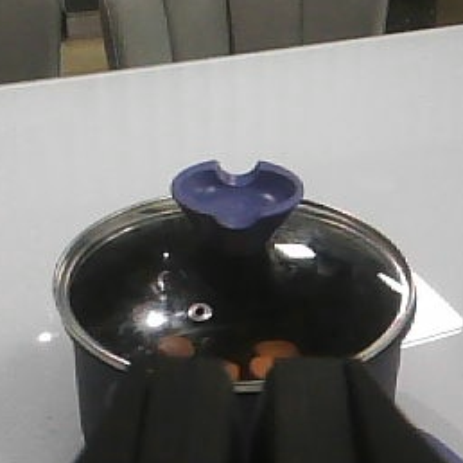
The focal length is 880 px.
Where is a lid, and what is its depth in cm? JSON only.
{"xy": [148, 282], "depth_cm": 44.0}
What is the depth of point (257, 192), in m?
0.410
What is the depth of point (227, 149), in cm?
76.6
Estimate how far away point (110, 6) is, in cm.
125.1
